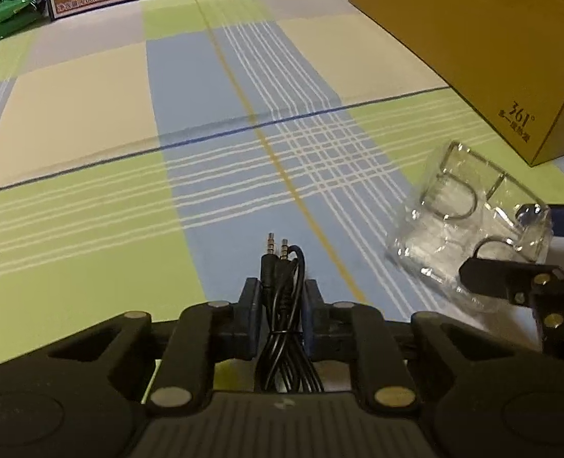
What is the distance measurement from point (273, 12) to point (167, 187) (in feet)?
0.947

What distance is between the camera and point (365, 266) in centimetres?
19.7

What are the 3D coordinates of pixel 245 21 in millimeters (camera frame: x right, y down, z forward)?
(-41, -225, 374)

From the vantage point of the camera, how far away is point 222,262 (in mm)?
195

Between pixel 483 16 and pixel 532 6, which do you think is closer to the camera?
pixel 532 6

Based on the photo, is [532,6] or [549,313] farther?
[532,6]

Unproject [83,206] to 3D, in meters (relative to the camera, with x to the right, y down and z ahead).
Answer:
(-0.120, -0.011, 0.211)

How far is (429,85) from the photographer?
316 millimetres

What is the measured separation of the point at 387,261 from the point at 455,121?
16.2 cm

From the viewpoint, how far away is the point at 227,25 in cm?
36.5

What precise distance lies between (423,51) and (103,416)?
1.276 ft

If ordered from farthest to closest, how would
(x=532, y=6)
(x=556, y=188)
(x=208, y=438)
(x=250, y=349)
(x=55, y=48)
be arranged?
(x=55, y=48) → (x=556, y=188) → (x=532, y=6) → (x=250, y=349) → (x=208, y=438)

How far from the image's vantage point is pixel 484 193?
18.7cm

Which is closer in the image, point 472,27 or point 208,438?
point 208,438

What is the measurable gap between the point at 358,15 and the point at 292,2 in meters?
0.086

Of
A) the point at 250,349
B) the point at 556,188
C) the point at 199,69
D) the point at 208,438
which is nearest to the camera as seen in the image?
the point at 208,438

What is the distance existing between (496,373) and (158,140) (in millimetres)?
243

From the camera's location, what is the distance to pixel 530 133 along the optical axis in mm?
243

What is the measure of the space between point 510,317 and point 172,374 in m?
0.183

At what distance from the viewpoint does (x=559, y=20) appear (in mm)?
179

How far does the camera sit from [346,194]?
0.229 m

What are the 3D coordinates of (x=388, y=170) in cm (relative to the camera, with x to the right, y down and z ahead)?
(7.0, -3.8, 24.4)

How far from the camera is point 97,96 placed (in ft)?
0.917
